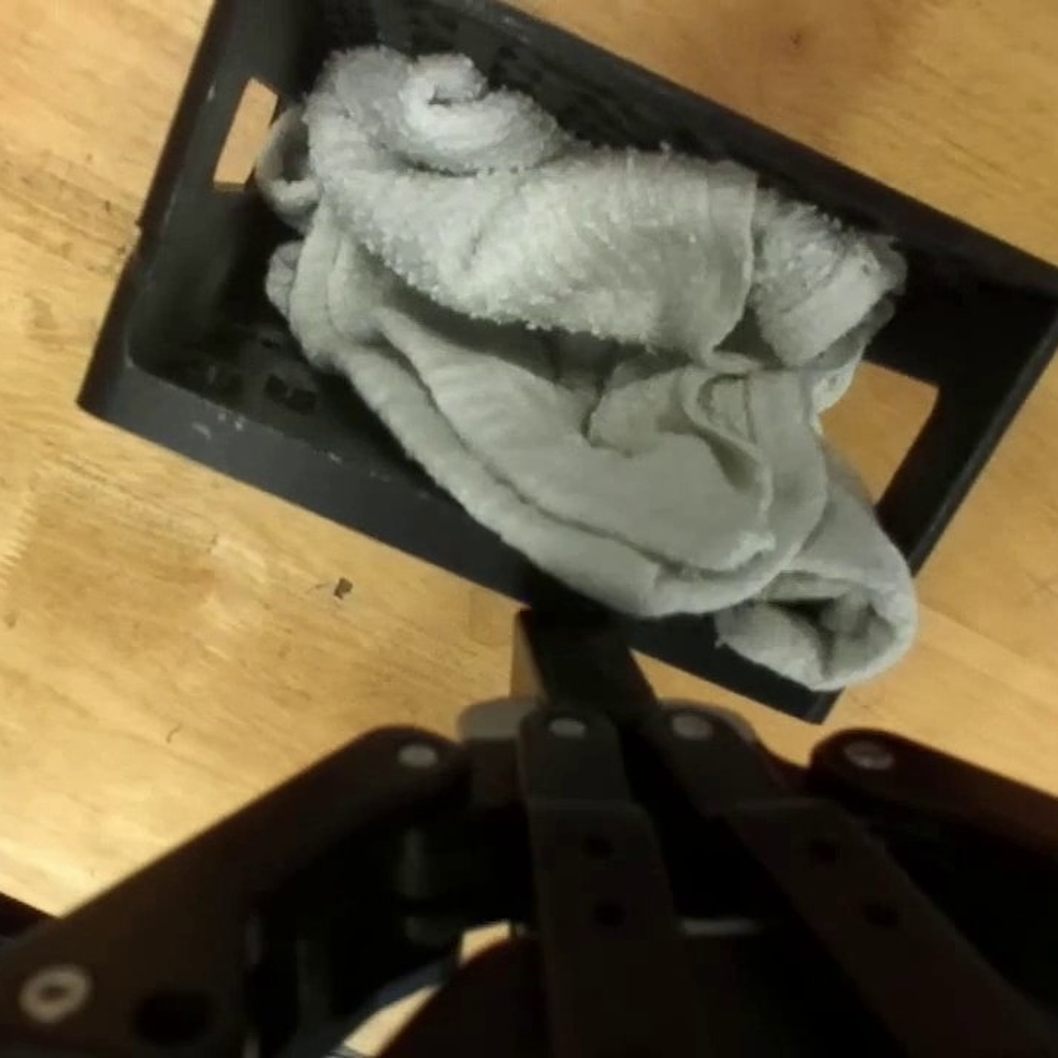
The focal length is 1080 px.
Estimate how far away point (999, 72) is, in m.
0.270
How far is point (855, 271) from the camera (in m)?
0.170
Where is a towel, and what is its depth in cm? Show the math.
Location: (592, 313)
Edge pixels: (523, 553), (682, 156)
Apparent size = sqrt((682 - 523)^2 + (553 - 156)^2) = 428 px
True size: about 7.0 cm
Depth = focal length * true size / apparent size = 1080 * 7.0 / 428 = 17.7 cm
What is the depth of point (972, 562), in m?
0.309
